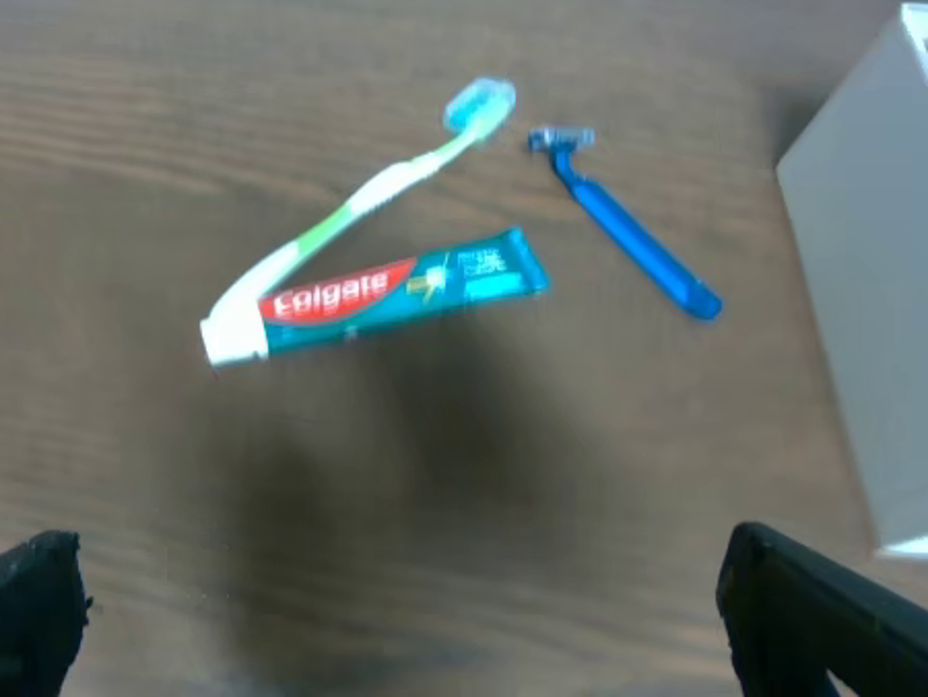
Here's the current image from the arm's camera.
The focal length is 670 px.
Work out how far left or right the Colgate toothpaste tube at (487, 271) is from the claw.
right by 1.7 inches
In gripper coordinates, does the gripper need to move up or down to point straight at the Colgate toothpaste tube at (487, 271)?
down
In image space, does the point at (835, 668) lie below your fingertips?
yes
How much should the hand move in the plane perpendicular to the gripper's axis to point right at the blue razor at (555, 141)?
right by 3.1 inches and up by 0.5 inches
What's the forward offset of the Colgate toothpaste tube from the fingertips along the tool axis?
7.7 inches
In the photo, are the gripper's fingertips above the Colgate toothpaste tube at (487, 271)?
no
